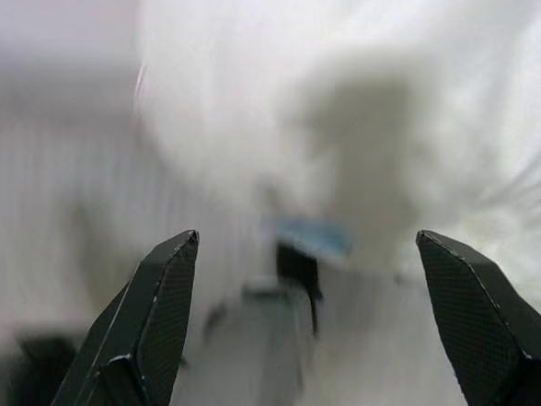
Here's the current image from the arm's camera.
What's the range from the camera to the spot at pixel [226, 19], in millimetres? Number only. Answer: 182
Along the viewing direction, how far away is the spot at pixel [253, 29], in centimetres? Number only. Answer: 18
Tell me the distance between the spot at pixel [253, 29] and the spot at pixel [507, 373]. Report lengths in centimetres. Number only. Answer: 17
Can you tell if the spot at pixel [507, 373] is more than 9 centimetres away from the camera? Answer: no
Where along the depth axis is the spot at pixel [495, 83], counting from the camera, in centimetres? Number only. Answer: 17
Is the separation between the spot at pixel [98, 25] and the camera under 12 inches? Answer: yes
